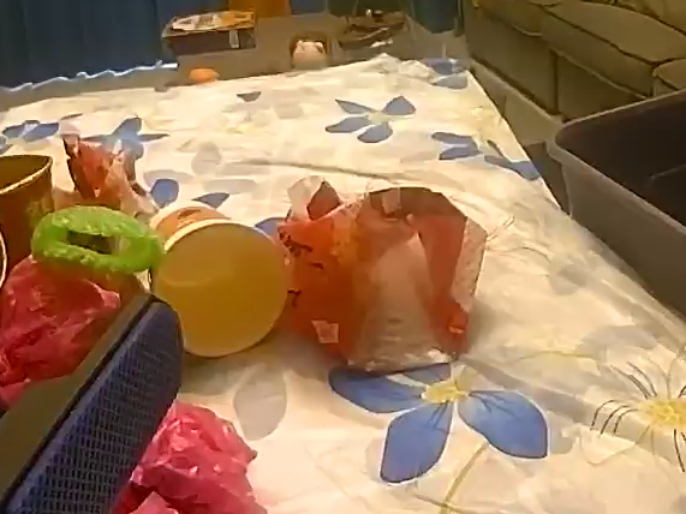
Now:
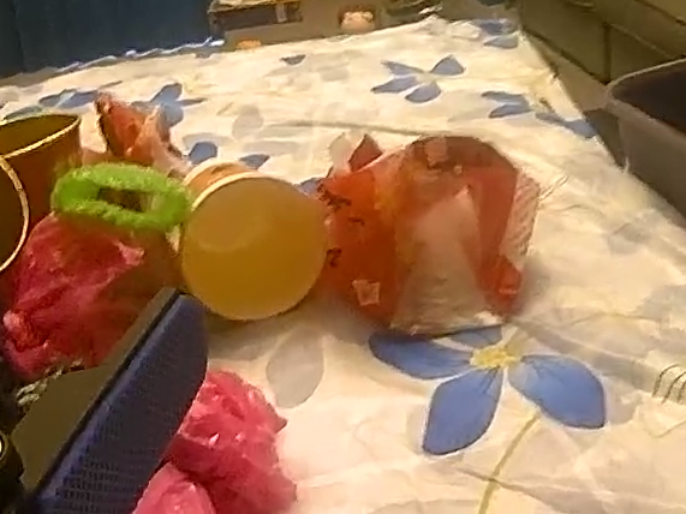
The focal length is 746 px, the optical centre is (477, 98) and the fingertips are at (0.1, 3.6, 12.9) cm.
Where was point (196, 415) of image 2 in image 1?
[178, 447]
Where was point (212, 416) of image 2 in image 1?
[191, 448]
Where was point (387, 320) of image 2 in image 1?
[345, 357]
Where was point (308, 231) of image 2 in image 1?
[270, 273]
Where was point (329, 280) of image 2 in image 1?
[290, 319]
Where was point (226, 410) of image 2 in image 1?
[204, 443]
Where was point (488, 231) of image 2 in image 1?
[438, 275]
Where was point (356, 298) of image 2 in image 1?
[315, 336]
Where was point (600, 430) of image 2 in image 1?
[542, 460]
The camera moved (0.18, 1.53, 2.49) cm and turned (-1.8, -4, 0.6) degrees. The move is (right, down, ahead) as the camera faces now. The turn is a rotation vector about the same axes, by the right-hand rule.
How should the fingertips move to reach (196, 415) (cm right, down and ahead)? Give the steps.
Match in image 1: (178, 447)
Lens distortion: too large to triangulate
Depth ≈ 20.8 cm
Right of the camera ≈ -8.9 cm
Down from the camera ≈ 10.0 cm
From the fingertips = (right, down, depth) - fingertips = (-8.9, 10.0, 20.8) - (0.1, 3.6, 12.9) = (-9.0, 6.4, 7.9) cm
Between the fingers? no
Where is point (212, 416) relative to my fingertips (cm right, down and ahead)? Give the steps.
Match in image 1: (191, 448)
Lens distortion: too large to triangulate
Depth ≈ 21.2 cm
Right of the camera ≈ -8.5 cm
Down from the camera ≈ 10.2 cm
From the fingertips = (right, down, depth) - fingertips = (-8.5, 10.2, 21.2) - (0.1, 3.6, 12.9) = (-8.6, 6.6, 8.3) cm
Between the fingers? no
